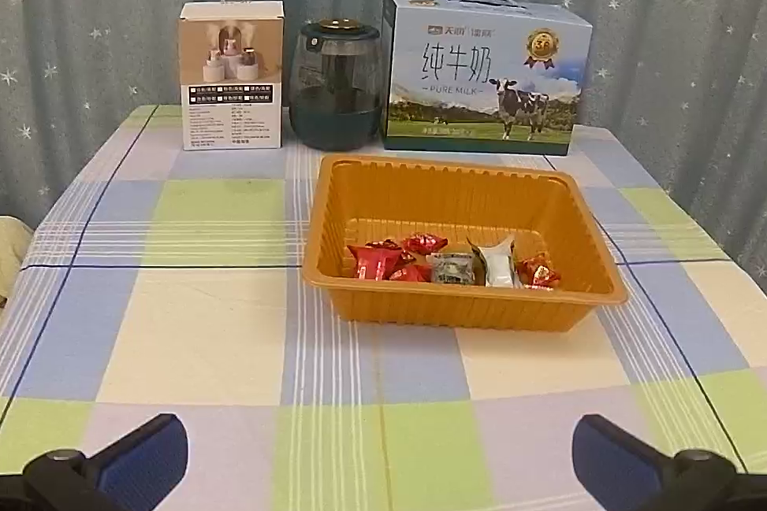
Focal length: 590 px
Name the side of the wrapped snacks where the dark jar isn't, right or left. Right
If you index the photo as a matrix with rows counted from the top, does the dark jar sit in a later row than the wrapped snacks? No
